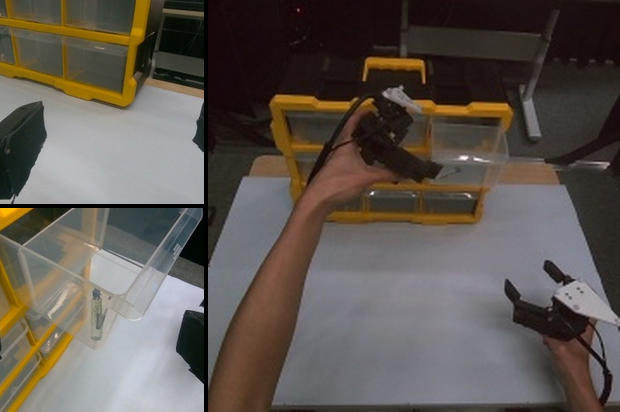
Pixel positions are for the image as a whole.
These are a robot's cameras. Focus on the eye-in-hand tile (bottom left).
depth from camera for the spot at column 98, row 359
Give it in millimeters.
Approximately 373 millimeters.
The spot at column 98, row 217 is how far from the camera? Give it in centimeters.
Approximately 17.9 centimeters.
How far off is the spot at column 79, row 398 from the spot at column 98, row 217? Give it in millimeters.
Approximately 293 millimeters.
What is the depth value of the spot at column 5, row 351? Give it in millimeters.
Approximately 166 millimeters.
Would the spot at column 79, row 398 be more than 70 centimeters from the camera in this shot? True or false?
False.
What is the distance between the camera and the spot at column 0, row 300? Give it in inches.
Approximately 5.8 inches.
